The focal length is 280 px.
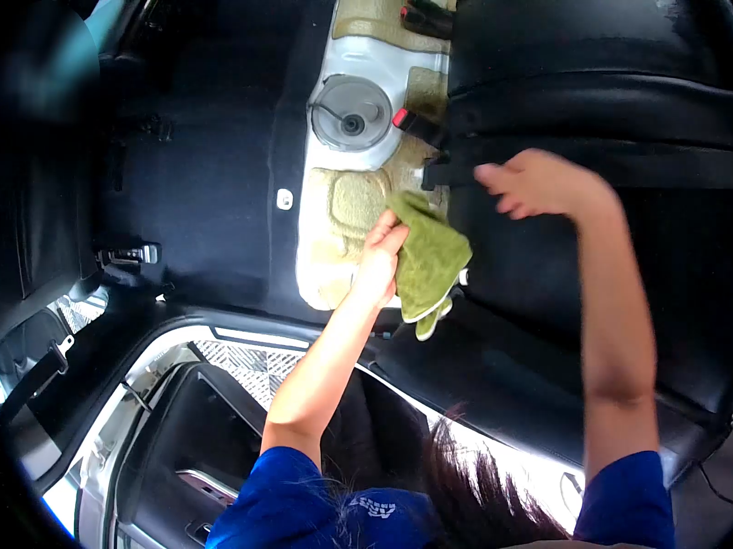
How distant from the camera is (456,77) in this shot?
1.439ft

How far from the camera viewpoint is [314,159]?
58.4 centimetres

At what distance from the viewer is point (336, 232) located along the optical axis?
0.65 m

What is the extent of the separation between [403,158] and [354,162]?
0.471 feet

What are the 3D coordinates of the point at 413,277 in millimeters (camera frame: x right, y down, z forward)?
(59, 4, 352)

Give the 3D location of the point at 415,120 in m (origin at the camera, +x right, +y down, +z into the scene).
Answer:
(0.111, -0.377, 0.608)

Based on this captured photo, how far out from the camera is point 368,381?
0.76 metres

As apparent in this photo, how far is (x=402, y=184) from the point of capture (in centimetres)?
70.8

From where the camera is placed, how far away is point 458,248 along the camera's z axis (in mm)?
342

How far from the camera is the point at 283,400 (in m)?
0.33

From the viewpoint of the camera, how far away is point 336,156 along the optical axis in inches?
23.14

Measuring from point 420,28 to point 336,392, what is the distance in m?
0.82

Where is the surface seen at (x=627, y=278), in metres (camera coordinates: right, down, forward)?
(0.218, 0.008, 0.161)

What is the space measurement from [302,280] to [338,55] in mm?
559

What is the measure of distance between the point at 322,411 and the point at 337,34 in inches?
29.72

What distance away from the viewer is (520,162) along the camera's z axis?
9.26 inches

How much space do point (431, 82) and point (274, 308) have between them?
740 mm

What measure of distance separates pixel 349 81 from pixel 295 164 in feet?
0.76
